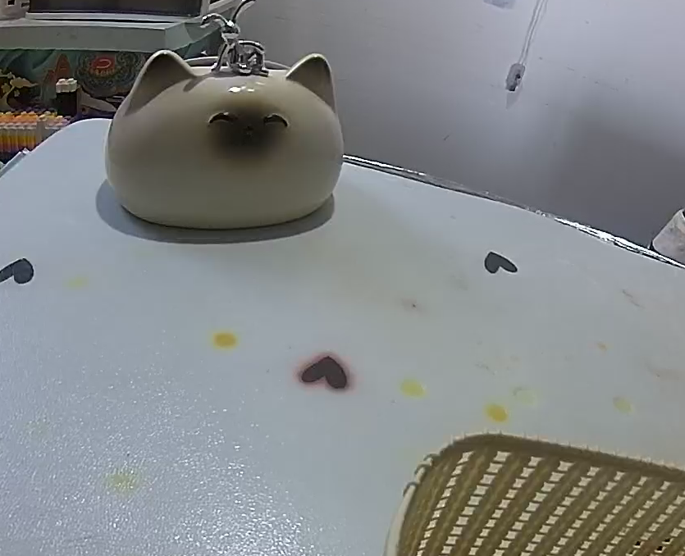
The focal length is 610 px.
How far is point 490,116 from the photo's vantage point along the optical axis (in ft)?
3.83

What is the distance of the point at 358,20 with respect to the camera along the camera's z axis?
111.2cm

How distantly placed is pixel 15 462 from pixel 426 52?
1060 mm

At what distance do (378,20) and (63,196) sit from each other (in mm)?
827

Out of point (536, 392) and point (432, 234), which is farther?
point (432, 234)

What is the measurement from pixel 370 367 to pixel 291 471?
90 millimetres

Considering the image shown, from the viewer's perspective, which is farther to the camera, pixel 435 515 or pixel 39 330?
pixel 39 330

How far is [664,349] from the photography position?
1.437 ft

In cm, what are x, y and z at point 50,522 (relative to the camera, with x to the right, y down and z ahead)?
(-13.5, 10.2, 23.8)

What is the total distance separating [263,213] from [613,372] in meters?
0.27

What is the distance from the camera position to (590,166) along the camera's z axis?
117.7cm

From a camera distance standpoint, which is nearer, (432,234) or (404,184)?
(432,234)

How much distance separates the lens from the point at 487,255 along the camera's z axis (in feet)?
1.59

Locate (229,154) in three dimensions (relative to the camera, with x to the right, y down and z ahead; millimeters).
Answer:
(-76, -86, 405)

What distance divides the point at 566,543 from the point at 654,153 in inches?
44.50

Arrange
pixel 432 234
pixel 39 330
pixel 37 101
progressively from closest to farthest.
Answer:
pixel 39 330 < pixel 432 234 < pixel 37 101

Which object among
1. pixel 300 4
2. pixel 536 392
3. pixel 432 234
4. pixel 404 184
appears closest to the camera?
pixel 536 392

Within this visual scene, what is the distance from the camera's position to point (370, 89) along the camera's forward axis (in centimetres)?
118.2

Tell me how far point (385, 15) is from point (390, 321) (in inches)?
35.02

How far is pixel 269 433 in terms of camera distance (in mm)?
303

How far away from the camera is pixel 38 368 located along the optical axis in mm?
309

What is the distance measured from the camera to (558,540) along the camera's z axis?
0.703ft

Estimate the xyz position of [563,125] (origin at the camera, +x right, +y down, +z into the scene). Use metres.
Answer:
(0.425, -0.325, 1.145)
